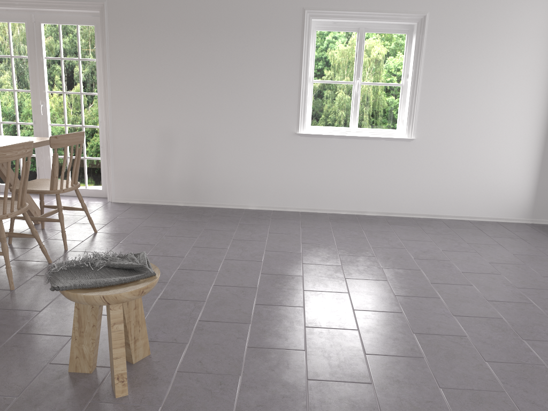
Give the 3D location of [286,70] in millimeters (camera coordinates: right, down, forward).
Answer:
(129, -1391, 4886)

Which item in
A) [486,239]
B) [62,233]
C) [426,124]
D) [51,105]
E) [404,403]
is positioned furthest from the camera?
[51,105]

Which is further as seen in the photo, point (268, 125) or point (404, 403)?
point (268, 125)

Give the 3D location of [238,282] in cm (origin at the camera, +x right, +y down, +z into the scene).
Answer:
(-24, 53, 326)

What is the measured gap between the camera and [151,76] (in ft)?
16.3

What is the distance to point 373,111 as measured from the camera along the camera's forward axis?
5.15 m

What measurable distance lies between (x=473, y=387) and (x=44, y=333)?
216 cm

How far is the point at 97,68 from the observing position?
5147mm

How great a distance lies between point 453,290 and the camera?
328cm

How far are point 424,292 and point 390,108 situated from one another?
8.33ft

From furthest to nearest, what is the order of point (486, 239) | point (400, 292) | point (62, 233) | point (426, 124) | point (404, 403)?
point (426, 124), point (486, 239), point (62, 233), point (400, 292), point (404, 403)

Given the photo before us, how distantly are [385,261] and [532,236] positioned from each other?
187cm

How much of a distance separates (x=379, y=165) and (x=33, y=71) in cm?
390

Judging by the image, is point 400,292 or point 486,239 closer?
point 400,292

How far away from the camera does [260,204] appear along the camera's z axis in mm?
5232

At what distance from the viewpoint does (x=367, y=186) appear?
16.8 ft

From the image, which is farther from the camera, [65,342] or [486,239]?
[486,239]

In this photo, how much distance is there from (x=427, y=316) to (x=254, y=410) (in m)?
1.38

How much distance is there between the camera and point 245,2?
4748mm

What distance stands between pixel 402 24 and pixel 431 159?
4.67 ft

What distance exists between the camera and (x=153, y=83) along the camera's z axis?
4.97 meters

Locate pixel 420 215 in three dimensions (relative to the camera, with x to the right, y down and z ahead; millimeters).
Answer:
(1599, 114, 5184)

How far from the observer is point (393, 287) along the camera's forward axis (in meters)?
3.29
